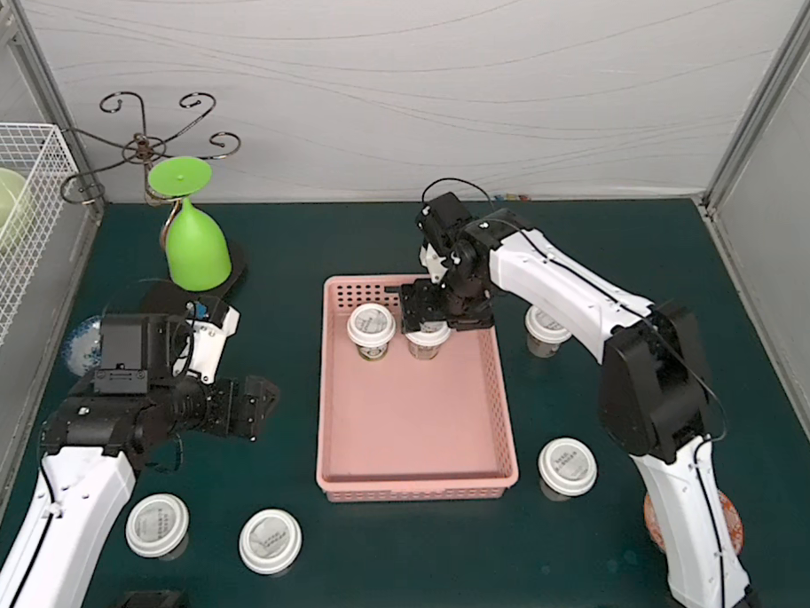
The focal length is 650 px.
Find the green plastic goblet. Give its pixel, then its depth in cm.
(197, 254), 85.4 cm
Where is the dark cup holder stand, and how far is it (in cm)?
(142, 148), 85.1 cm
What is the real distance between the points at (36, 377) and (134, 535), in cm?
41.0
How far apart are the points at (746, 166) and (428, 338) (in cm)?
70.7
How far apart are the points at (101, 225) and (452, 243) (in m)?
0.763
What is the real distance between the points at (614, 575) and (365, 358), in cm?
44.6
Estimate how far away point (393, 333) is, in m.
0.968
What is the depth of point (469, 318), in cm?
89.0
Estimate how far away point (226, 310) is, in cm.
73.9
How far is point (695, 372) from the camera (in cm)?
60.4
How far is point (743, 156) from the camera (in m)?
1.174
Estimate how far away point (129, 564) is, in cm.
77.3
